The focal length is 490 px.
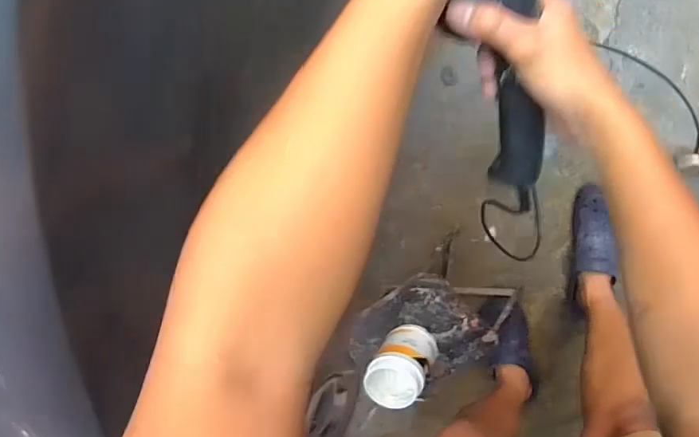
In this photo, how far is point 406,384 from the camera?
810 mm

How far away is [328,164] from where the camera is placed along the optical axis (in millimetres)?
243

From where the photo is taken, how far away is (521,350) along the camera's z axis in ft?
3.38

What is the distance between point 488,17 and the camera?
297 mm

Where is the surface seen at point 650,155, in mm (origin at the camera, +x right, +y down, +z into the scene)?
(202, -37, 282)

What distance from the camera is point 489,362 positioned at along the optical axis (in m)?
1.09

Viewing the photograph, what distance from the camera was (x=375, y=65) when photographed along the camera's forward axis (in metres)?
0.25

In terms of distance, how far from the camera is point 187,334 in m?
0.23

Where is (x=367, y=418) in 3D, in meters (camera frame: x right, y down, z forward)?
(0.051, 0.560, 1.293)

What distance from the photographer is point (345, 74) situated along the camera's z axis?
0.806ft

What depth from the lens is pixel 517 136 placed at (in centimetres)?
39.1

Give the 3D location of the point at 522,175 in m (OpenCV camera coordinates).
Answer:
(0.151, -0.036, 0.409)
